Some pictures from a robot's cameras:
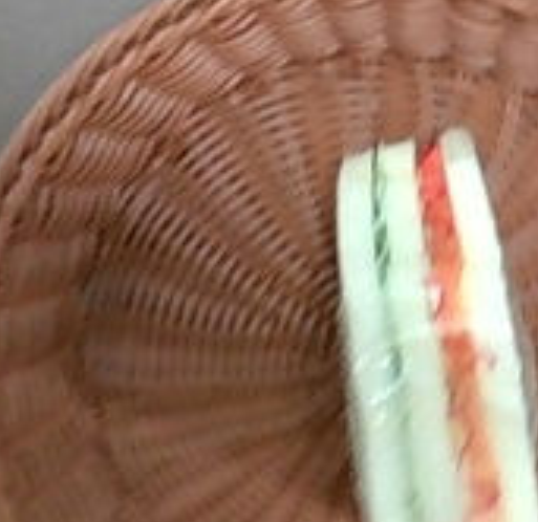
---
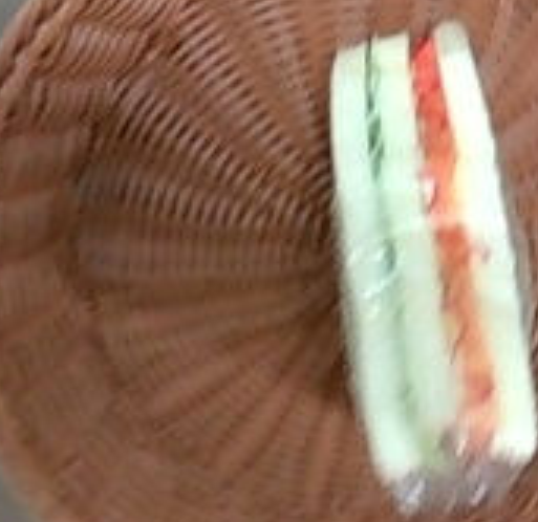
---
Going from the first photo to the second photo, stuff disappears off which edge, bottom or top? top
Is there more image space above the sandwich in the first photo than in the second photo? yes
